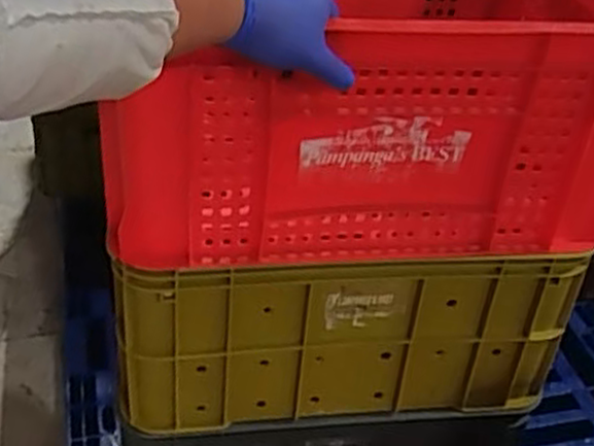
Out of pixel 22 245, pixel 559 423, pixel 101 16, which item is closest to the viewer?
pixel 101 16

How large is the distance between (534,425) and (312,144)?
42.27 inches

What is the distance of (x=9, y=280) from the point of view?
191.0cm

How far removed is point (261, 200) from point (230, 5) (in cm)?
24.0

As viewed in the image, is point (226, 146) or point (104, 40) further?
point (226, 146)

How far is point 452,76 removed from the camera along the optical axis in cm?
67.5

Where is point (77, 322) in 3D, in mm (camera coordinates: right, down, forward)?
(-450, 203, 1622)

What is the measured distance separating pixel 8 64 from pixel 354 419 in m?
0.643

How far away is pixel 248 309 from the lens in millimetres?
783

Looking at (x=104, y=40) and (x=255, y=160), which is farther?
(x=255, y=160)

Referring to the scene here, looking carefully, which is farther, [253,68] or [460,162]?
[460,162]

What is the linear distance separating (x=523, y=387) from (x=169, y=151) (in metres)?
0.534

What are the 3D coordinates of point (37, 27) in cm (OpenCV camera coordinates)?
(-13.1, -9.9, 38.7)

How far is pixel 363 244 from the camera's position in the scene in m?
0.773

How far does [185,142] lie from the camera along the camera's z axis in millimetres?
660

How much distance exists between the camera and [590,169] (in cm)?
76.1

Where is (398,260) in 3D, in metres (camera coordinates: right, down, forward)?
(0.101, 0.036, 0.771)

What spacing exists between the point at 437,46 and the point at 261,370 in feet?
1.307

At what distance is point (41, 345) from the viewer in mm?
1778

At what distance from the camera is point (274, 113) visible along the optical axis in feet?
2.169

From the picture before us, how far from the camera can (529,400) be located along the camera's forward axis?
94.9cm

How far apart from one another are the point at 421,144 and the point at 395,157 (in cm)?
2.7

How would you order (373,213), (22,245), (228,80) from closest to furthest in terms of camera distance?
(228,80) → (373,213) → (22,245)
